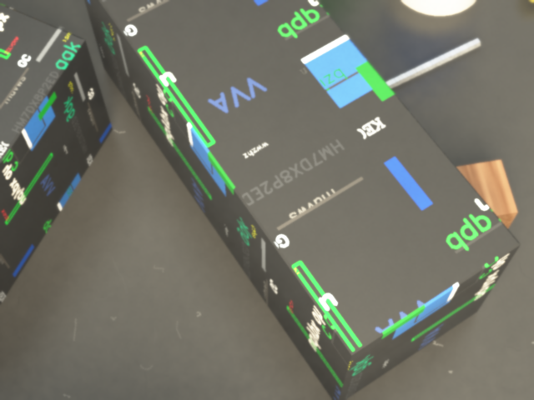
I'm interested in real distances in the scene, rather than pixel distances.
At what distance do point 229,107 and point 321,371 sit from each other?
0.106 m

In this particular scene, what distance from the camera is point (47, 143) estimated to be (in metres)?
0.363

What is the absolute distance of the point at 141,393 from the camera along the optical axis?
369 millimetres

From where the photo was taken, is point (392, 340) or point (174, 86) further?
point (174, 86)

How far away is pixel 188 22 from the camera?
355 mm

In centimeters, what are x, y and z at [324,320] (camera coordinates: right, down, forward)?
(1.9, 4.0, 30.8)

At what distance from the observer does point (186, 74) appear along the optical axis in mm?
345

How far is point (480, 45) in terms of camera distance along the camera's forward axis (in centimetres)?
43.7

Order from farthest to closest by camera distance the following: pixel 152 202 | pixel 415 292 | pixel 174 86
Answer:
pixel 152 202, pixel 174 86, pixel 415 292

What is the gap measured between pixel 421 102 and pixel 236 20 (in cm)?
11.1

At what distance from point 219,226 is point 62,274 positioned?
6.9cm

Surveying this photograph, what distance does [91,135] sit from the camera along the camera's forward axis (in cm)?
39.9

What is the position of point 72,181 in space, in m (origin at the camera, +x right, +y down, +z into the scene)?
(-0.083, -0.008, 0.400)

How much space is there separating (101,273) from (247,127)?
10.1cm

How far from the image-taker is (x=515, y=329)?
0.380 meters

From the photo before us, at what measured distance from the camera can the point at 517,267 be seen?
0.392m

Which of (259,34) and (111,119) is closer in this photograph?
(259,34)

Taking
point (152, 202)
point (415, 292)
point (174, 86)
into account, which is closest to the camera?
point (415, 292)

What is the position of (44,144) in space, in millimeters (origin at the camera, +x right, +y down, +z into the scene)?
(-86, -21, 361)

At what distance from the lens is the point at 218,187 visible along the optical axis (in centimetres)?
34.7

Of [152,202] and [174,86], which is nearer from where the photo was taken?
[174,86]

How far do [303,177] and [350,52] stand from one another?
56 millimetres

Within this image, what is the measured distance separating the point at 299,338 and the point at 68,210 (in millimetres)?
117
